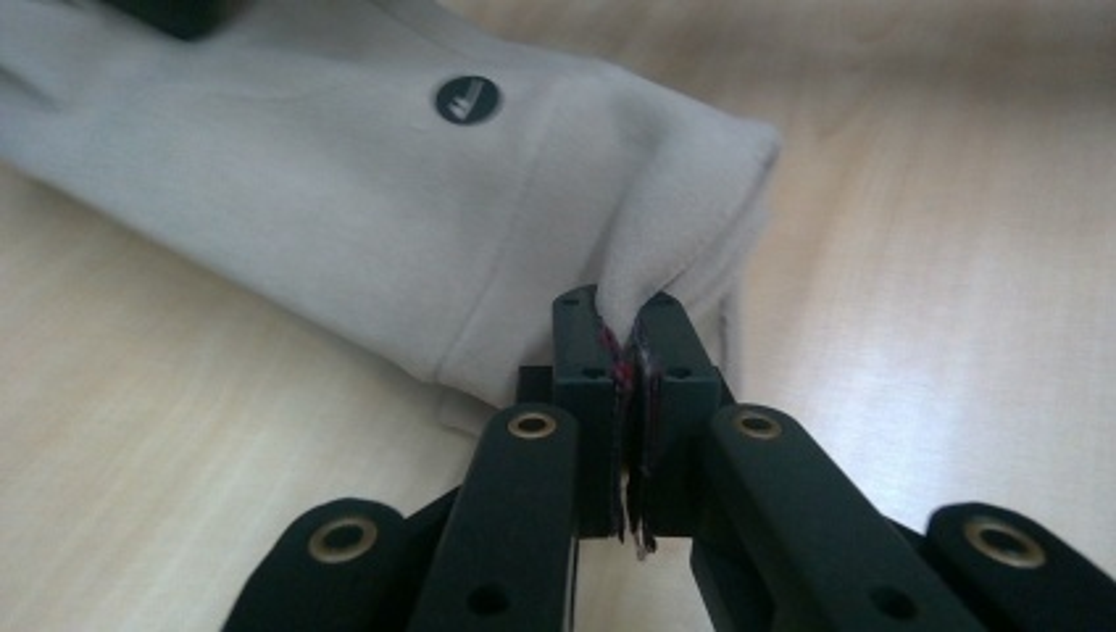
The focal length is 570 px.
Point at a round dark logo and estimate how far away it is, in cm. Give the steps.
Pixel: (467, 101)
Edges: (435, 101), (498, 101)
Size in the image = 498 - 435 = 63 px
Real size: about 1.6 cm
Distance from the camera = focal length * real size / size in the image = 570 * 1.6 / 63 = 14.5 cm
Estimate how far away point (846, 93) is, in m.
0.177
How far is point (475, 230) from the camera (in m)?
0.127
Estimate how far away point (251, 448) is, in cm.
13.9
